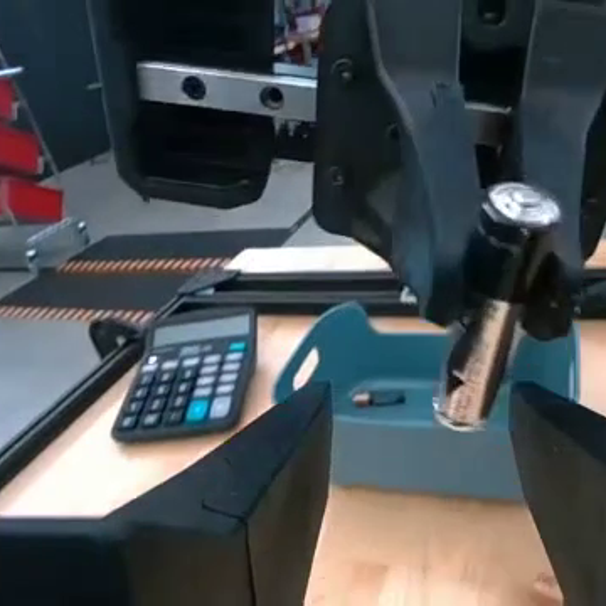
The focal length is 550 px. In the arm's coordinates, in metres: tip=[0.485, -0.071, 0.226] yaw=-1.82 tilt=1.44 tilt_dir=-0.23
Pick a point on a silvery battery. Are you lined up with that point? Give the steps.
Silvery battery: pixel (483, 320)
Going straight down, the gripper lands at: (433, 403)
Gap right in the picture ≈ 0.010 m
Gap up in the picture ≈ -0.013 m, after correcting for the viewing angle (in raw pixels, the point is above the landing spot)
Picture right, in the arm's axes = (cos(yaw), sin(yaw)) = (cos(-1.82), sin(-1.82)) = (-0.247, -0.969)
Picture up, in the arm's axes = (-sin(yaw), cos(yaw)) = (0.969, -0.247)
Move = gap right · picture right + gap up · picture up = 0.010 · (-0.247, -0.969) + (-0.013) · (0.969, -0.247) = (-0.015, -0.006) m
Goal = tip + move = (0.485, -0.071) + (-0.015, -0.006) = (0.470, -0.077) m
Distance to move = √((-0.015)² + (-0.006)²) = 0.016 m
Lined up (within 0.02 m)? 0.016 < 0.02, so yes
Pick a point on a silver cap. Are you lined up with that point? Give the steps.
Silver cap: pixel (500, 266)
Going straight down, the gripper lands at: (433, 403)
Gap right in the picture ≈ 0.013 m
Gap up in the picture ≈ -0.014 m, after correcting for the viewing angle (in raw pixels, the point is above the landing spot)
Picture right, in the arm's axes = (cos(yaw), sin(yaw)) = (cos(-1.82), sin(-1.82)) = (-0.247, -0.969)
Picture up, in the arm's axes = (-sin(yaw), cos(yaw)) = (0.969, -0.247)
Move = gap right · picture right + gap up · picture up = 0.013 · (-0.247, -0.969) + (-0.014) · (0.969, -0.247) = (-0.017, -0.009) m
Goal = tip + move = (0.485, -0.071) + (-0.017, -0.009) = (0.468, -0.080) m
Distance to move = √((-0.017)² + (-0.009)²) = 0.019 m
Lined up (within 0.02 m)? 0.019 < 0.02, so yes
